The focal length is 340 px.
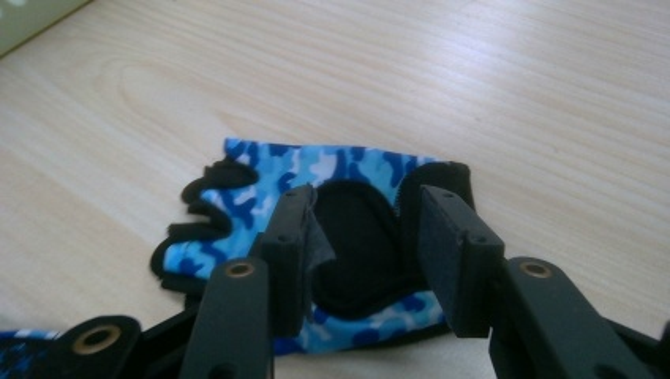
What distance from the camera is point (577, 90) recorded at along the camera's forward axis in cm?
17.8

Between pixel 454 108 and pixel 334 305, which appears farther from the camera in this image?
pixel 454 108

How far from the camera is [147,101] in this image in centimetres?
18.0

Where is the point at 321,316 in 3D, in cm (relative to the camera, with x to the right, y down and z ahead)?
(-0.4, 3.8, 10.1)

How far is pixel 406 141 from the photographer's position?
0.538ft

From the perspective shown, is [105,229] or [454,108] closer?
[105,229]

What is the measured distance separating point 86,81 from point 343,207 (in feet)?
0.548

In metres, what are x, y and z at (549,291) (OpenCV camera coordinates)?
(0.039, 0.018, 0.061)

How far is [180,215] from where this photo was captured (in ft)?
0.482

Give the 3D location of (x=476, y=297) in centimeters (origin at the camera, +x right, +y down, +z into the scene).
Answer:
(3.0, 2.3, 7.3)

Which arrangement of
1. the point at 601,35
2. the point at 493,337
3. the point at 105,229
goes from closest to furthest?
the point at 493,337 < the point at 105,229 < the point at 601,35

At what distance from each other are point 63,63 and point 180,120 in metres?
0.089

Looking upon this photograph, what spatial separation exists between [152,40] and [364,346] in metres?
0.205

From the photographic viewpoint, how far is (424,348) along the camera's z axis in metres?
0.119

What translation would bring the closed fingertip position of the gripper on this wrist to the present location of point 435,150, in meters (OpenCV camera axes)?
(0.038, -0.025, 0.049)

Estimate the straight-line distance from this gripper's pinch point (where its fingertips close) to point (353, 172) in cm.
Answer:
3.1

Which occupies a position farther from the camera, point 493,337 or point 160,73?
point 160,73

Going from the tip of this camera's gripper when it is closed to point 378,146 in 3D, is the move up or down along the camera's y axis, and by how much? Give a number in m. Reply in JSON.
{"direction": "up", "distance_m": 0.027}

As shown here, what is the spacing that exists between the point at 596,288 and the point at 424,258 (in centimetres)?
8.4

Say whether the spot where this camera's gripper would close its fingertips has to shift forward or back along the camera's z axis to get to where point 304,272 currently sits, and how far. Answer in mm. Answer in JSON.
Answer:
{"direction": "back", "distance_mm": 36}

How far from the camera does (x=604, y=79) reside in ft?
0.597

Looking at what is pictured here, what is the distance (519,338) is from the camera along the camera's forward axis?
2.48 inches

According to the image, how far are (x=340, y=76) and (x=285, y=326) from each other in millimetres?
145

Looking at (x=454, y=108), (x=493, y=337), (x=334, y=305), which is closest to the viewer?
(x=493, y=337)

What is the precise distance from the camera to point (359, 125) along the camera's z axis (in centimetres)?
16.9

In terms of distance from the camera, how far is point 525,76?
0.604ft
